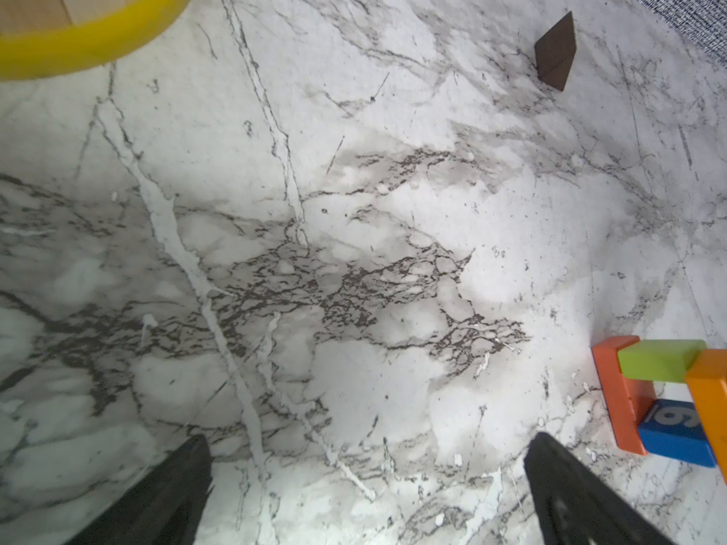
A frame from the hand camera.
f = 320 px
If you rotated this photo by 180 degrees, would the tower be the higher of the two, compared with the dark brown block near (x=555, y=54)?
yes
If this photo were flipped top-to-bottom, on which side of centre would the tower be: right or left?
right
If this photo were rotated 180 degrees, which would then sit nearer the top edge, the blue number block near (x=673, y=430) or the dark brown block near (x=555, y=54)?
the blue number block
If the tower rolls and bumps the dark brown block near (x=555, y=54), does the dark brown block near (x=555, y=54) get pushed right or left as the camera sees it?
left
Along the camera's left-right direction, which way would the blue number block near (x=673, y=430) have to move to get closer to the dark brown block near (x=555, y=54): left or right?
left
